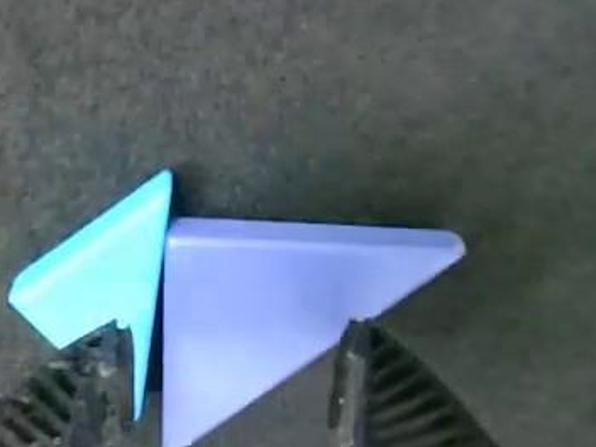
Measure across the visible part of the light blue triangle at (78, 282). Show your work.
Physical size ~ 2.5 cm
Opposite edges: (20, 274), (157, 294)
Size in the image = sqrt((157 - 20)**2 + (294 - 274)**2) = 138 px
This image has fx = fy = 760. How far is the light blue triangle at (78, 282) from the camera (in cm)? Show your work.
Depth = focal length * physical size / size in the image = 760 * 2.5 / 138 = 13.8 cm
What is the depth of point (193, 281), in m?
0.127
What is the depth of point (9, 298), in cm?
14.0
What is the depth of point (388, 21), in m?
0.115
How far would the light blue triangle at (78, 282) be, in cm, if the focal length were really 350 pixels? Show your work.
Depth = focal length * physical size / size in the image = 350 * 2.5 / 138 = 6.3 cm
